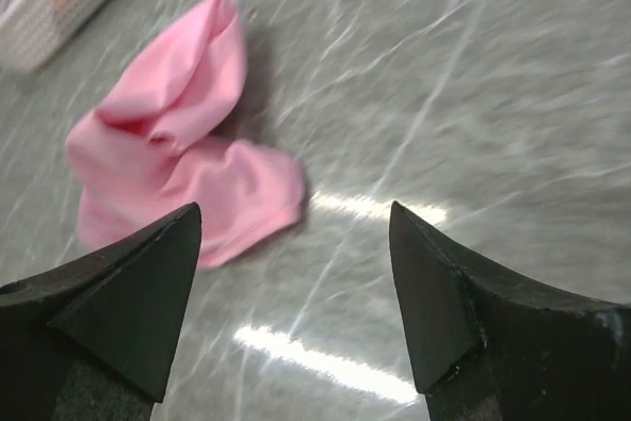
Operator: Is the pink fabric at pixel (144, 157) beyond where the jaws end up after a 20 centimeters advance along their pointing direction?
Robot: no
Operator: Estimate the left/right move needed to align the gripper with the pink fabric. In centimeters, please.
Robot: 12.5 centimeters left
